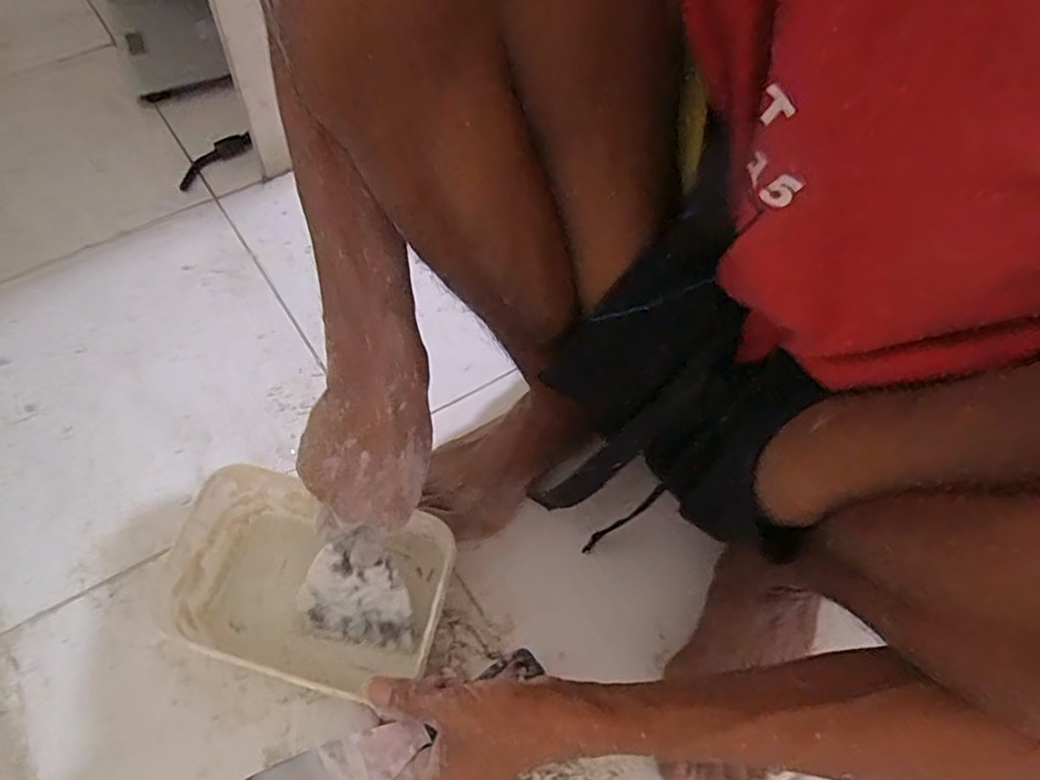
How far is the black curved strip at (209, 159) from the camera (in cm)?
75.4
